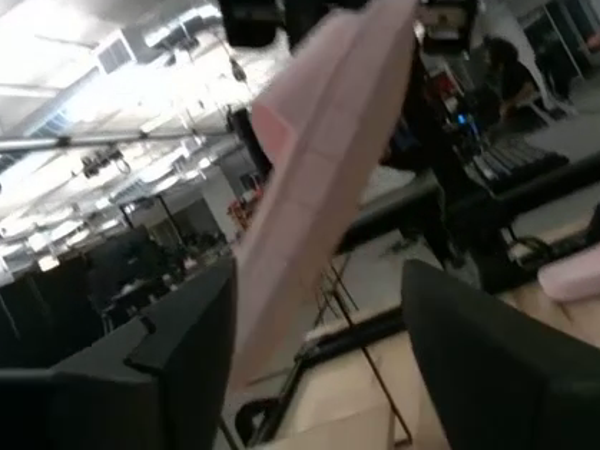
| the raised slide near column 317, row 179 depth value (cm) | 17.2 |
